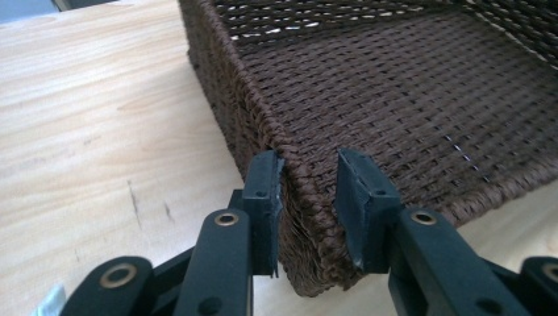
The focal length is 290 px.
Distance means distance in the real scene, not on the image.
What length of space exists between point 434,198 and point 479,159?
63mm

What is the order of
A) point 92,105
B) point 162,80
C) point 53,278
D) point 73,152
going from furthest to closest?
point 162,80
point 92,105
point 73,152
point 53,278

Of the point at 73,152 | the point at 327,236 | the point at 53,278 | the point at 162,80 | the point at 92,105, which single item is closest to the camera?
the point at 327,236

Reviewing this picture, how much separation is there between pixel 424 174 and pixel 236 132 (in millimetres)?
152

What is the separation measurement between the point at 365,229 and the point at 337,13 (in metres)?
0.309

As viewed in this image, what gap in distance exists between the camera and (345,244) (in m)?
0.092

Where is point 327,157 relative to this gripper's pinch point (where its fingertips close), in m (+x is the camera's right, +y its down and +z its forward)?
(0.029, -0.008, 0.120)

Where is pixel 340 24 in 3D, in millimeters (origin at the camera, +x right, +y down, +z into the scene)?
(70, -155, 329)

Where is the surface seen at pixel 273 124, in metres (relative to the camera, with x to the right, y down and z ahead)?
(-0.003, -0.015, 0.130)

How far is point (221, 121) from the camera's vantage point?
0.239 meters

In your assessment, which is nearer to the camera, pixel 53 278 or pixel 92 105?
pixel 53 278

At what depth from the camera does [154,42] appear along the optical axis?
1.042 feet

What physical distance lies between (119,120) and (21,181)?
0.084m

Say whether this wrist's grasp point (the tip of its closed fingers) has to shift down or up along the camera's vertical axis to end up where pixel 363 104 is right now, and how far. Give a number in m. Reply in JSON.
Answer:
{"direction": "up", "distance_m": 0.057}

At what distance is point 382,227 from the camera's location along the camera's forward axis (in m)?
0.078

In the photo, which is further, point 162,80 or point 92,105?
point 162,80

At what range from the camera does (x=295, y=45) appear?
0.303 m

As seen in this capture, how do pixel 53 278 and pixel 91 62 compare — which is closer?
pixel 53 278

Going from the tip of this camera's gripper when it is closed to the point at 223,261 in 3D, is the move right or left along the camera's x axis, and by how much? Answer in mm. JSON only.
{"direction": "left", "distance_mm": 21}

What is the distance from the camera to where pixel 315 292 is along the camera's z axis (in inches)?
6.51

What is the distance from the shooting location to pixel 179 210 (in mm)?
215

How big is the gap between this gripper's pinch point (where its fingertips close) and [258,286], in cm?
11.2

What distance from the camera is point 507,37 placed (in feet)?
1.146

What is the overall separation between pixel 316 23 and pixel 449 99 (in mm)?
160

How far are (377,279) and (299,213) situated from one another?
12.2 cm

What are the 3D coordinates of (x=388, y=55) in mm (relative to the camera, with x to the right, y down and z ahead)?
(118, -111, 308)

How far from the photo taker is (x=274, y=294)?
0.617 ft
